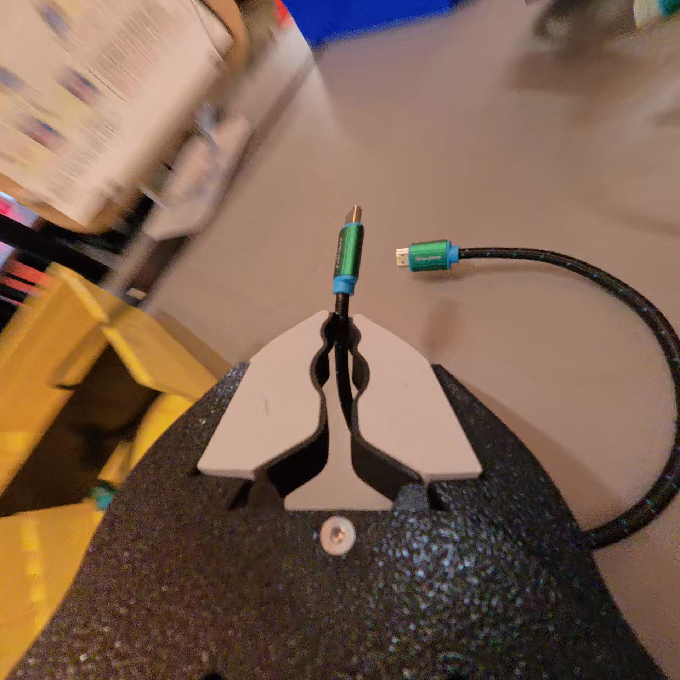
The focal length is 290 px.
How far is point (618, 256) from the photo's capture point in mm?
165

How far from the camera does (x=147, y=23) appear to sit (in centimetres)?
31.4

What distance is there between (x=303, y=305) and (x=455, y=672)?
0.25 meters

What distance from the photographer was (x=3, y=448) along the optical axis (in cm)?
31.7

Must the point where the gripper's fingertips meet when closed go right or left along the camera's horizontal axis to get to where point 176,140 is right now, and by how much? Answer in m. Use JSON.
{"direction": "left", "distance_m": 0.202}

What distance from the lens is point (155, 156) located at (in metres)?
0.34

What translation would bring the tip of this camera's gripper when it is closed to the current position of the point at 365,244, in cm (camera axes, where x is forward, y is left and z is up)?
(11.6, -2.4, 7.6)

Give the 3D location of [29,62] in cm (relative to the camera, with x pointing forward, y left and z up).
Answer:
(29.1, 31.7, 28.3)

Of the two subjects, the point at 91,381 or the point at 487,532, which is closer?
the point at 487,532

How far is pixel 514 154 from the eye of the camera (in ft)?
0.72

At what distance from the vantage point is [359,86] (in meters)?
0.36

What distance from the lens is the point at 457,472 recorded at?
6.3 cm

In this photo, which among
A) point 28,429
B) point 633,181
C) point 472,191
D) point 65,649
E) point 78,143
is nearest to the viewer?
point 65,649

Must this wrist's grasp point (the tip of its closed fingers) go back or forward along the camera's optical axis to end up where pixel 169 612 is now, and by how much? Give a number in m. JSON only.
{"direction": "back", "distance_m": 0.102}

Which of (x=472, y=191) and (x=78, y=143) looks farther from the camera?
(x=78, y=143)

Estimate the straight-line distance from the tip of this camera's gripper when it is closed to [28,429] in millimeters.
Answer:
447

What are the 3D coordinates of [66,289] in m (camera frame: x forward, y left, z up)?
(0.325, 0.312, 0.058)

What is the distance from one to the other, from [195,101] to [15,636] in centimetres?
50.9

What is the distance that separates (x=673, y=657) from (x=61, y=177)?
572mm

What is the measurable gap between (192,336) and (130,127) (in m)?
0.25

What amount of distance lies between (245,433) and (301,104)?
50.6 centimetres

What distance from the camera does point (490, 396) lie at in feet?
0.56

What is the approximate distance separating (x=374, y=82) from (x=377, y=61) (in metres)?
0.04

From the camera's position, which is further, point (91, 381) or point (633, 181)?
point (91, 381)

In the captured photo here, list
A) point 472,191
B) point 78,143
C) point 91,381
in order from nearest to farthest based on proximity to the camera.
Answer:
1. point 472,191
2. point 91,381
3. point 78,143

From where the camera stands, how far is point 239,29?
1.154 feet

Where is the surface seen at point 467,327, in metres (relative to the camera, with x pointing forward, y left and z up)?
(0.191, -0.085, 0.009)
